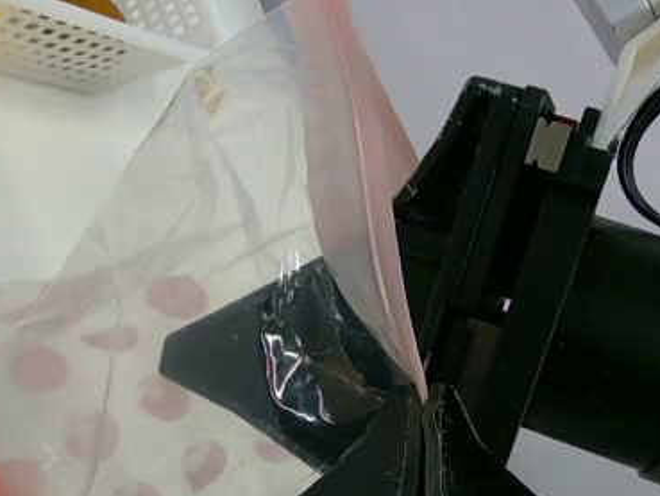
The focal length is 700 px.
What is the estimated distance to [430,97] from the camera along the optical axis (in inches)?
30.31

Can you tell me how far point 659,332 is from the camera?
0.139 metres

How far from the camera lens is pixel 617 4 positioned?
148mm

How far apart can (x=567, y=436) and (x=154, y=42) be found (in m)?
0.391

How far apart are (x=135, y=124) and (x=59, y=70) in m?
0.084

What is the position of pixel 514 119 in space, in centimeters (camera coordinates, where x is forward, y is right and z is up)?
(14.4, 3.8, 2.7)

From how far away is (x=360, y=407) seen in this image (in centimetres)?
16.5

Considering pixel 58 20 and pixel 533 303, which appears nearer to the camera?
pixel 533 303

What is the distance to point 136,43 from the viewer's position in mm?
457

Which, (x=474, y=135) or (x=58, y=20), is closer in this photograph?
(x=474, y=135)

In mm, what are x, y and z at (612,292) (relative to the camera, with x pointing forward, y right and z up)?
(145, 61, -9)

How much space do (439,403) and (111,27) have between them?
1.235 feet

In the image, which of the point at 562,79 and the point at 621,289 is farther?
the point at 562,79

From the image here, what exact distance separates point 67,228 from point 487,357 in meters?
0.386

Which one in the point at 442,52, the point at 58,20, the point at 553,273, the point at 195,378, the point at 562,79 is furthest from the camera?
the point at 442,52

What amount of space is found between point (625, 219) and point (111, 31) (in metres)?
0.470

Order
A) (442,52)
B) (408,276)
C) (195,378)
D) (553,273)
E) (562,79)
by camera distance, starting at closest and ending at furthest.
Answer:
(553,273) → (408,276) → (195,378) → (562,79) → (442,52)

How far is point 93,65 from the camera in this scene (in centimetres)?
50.1

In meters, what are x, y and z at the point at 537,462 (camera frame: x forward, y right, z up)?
(0.704, 0.219, -0.227)

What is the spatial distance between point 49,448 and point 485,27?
59.8 centimetres

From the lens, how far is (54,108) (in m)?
0.521

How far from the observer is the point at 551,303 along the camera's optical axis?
13.8 centimetres

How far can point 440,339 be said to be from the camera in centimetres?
15.4
